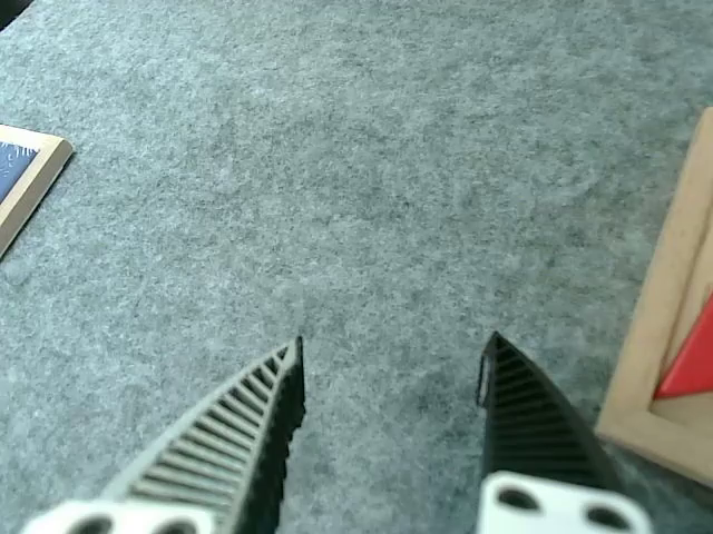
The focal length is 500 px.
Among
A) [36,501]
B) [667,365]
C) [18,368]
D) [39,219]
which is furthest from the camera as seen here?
[39,219]

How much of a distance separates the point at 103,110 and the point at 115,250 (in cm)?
7.8

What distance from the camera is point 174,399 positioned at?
164 mm

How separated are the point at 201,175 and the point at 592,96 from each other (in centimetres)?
14.9

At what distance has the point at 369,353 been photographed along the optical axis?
0.156 m

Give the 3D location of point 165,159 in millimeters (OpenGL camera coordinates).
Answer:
(-79, 46, -210)

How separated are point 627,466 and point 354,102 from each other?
0.154 meters

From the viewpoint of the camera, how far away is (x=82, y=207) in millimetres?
208

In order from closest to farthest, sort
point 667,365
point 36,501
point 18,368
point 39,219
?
point 667,365 → point 36,501 → point 18,368 → point 39,219

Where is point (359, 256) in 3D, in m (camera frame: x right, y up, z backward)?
(0.002, 0.004, -0.171)

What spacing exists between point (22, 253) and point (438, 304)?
168mm

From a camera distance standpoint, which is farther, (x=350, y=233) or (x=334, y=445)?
(x=350, y=233)

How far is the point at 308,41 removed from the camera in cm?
22.1

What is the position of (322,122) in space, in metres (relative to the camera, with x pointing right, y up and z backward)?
(-0.013, 0.058, -0.200)

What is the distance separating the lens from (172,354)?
0.562 feet

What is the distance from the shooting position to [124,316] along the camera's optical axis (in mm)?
182

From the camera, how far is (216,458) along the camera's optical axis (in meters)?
0.086

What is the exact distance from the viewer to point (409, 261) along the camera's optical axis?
166 millimetres

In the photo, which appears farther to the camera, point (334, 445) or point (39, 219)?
point (39, 219)

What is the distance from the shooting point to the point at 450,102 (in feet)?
0.623

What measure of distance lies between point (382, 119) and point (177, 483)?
151mm

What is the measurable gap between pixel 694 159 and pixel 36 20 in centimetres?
32.0

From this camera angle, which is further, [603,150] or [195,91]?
[195,91]
